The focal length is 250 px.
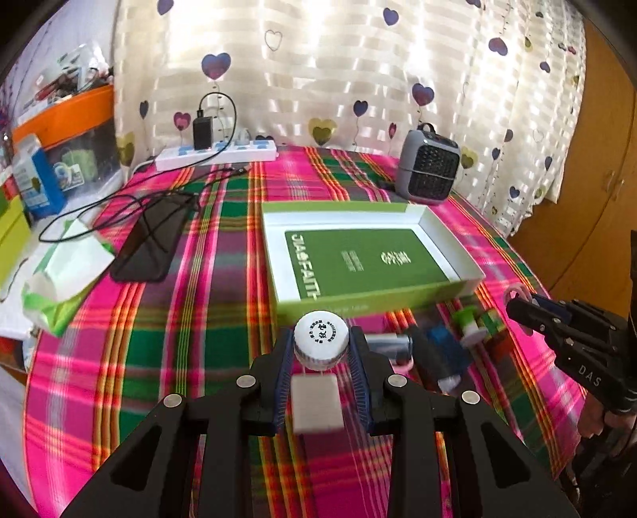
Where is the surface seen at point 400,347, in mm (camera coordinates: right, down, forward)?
(61, 57, 168)

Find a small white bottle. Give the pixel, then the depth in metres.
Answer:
(321,344), 0.112 metres

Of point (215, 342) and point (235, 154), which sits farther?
point (235, 154)

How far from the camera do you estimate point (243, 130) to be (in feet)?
1.455

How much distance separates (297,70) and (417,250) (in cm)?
45.0

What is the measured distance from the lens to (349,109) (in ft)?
1.612

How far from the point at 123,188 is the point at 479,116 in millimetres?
925

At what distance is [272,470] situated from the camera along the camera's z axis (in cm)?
12.1

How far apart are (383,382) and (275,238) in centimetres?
23.0

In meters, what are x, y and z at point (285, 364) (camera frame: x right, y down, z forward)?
(-0.012, 0.036, 0.088)

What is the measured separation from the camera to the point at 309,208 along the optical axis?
0.290 meters

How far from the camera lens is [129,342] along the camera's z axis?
0.529ft

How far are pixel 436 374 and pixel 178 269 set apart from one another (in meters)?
0.260

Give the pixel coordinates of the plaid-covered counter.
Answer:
(159,338)

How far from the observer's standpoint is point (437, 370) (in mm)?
164

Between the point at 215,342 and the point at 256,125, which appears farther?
the point at 256,125

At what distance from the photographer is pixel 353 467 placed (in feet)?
0.420

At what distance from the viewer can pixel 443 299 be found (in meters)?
0.245

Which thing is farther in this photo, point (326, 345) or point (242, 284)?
point (242, 284)
